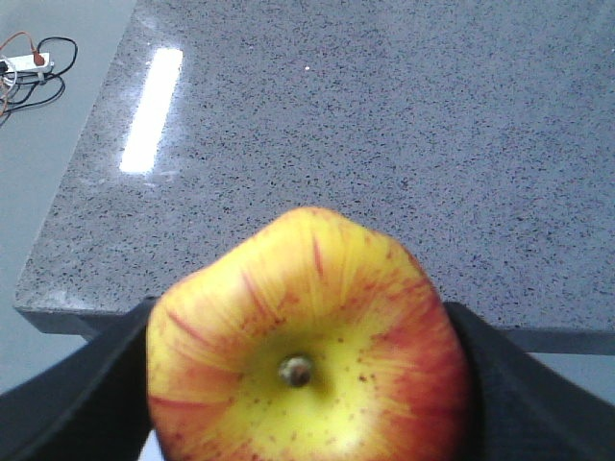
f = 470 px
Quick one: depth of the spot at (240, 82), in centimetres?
Looks like 42.5 cm.
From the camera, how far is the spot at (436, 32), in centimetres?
Maybe 47.3 cm.
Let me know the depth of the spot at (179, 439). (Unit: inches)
Around 3.3 in.
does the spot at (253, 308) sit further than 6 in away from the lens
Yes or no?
no
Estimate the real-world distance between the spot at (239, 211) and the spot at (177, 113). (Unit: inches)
approx 4.7 in
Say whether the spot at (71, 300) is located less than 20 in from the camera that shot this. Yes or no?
yes
